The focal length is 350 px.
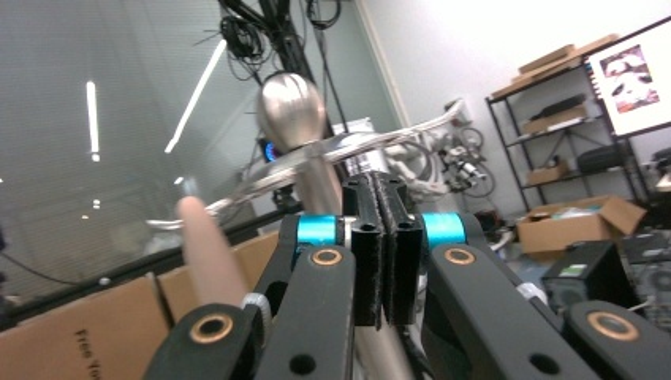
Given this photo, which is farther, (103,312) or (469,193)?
(469,193)

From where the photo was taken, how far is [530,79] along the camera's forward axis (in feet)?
8.394

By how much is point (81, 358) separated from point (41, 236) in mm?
1112

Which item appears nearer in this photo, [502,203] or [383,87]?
[502,203]

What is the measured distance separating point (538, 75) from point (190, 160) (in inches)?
106.31

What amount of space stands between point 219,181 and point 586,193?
2.805 m

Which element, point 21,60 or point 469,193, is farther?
point 469,193

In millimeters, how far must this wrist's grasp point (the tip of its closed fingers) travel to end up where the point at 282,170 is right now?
49

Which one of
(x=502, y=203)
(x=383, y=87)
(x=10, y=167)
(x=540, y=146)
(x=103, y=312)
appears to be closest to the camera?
(x=103, y=312)

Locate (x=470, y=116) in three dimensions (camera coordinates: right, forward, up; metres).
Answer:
(1.217, 3.095, 0.654)

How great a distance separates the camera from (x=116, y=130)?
95.47 inches

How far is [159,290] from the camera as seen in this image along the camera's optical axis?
5.479ft

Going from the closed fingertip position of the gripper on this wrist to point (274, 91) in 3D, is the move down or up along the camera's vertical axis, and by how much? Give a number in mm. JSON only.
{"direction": "up", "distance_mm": 51}

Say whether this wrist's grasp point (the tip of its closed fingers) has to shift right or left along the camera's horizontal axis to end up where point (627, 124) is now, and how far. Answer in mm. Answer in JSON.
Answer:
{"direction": "right", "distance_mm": 1100}

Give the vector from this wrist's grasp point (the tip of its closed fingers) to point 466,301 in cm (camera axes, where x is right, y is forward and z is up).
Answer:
(1.3, -5.5, -1.2)

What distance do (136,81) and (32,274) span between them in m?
1.447

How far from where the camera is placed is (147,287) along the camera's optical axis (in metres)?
1.601

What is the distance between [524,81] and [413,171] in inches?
41.85

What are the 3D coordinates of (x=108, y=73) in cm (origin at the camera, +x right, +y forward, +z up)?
(-164.4, 246.4, 83.3)

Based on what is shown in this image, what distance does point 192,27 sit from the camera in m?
2.840

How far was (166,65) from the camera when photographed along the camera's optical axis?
2.679m

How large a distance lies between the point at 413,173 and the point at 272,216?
1766mm

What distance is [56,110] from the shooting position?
2267 millimetres

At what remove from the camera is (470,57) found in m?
3.000

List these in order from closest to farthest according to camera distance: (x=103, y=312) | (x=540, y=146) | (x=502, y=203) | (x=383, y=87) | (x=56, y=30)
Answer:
(x=103, y=312) → (x=56, y=30) → (x=540, y=146) → (x=502, y=203) → (x=383, y=87)

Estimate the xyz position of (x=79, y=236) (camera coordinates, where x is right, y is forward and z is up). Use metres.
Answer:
(-1.653, 2.202, -0.309)

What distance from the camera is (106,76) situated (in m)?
2.456
